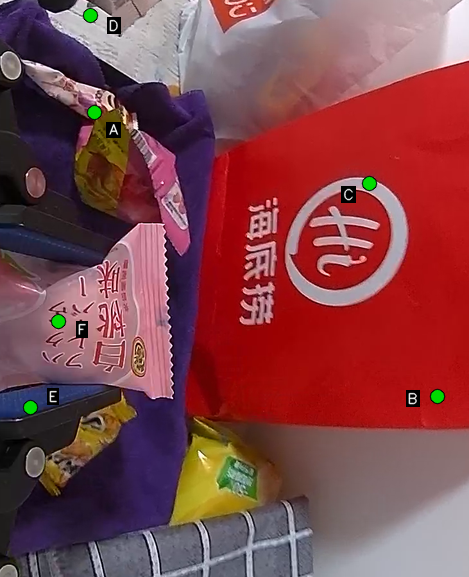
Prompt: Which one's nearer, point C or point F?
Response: Point F is closest.

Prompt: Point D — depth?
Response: I'd estimate 0.290 m.

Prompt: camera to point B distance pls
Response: 0.178 m or so.

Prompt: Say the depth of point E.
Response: 0.074 m or so.

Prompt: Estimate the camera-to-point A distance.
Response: Maybe 0.255 m.

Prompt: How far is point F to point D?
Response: Approximately 0.345 m.

